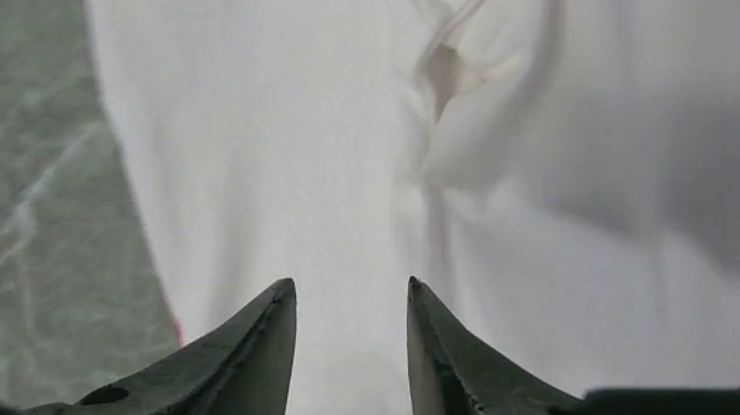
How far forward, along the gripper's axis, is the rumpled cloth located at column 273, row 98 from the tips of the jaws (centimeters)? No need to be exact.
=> 8 centimeters
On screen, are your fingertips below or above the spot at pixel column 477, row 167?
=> Below
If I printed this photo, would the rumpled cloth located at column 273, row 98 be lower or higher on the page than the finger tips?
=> Higher
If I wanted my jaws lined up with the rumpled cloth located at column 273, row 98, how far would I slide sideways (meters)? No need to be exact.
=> Left by 0.03 meters
